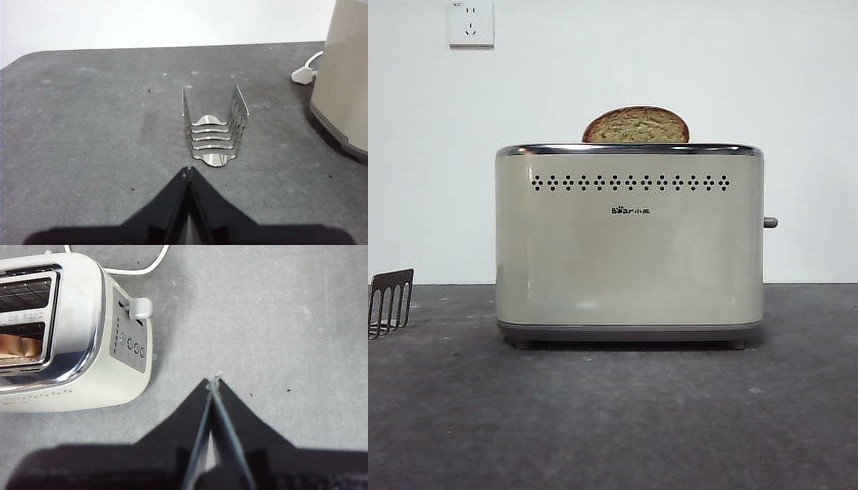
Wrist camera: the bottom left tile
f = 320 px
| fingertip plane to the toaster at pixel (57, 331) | 186 mm. |
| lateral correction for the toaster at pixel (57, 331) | Left. |
